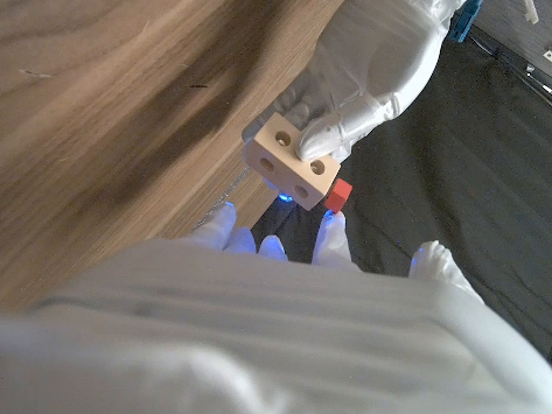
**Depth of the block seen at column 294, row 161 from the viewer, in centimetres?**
The depth is 19.4 cm.

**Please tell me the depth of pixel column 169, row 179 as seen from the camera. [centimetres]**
The depth is 28.9 cm.

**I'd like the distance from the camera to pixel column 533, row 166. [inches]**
Close to 29.2 in.

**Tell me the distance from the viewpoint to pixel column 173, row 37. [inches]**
Roughly 7.8 in from the viewpoint.

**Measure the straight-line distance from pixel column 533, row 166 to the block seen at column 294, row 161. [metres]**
0.978 m or so.

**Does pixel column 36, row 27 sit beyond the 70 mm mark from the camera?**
yes

